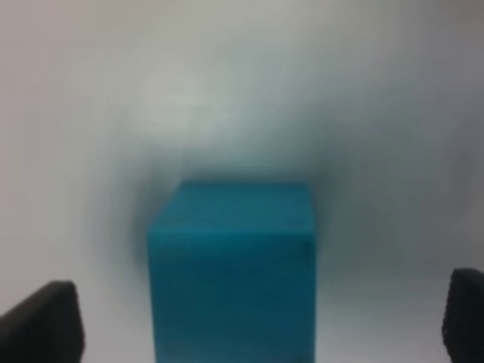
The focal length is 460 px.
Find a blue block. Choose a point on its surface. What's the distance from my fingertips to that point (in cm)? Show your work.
Where the fingertips would meet: at (253, 296), depth ~ 12.0 cm
Blue block: at (232, 246), depth ~ 10.5 cm
Forward = object depth - fingertip depth = 10.5 - 12.0 = -1.5 cm
Right of the fingertips ~ -0.5 cm
Down from the fingertips ~ -1.5 cm
Distance = sqrt(forward**2 + right**2 + down**2) = sqrt((-1.5)**2 + (-0.5)**2 + (-1.5)**2) = 2.2 cm
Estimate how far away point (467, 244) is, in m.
0.125
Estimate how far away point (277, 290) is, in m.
0.107
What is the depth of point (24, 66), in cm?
11.6
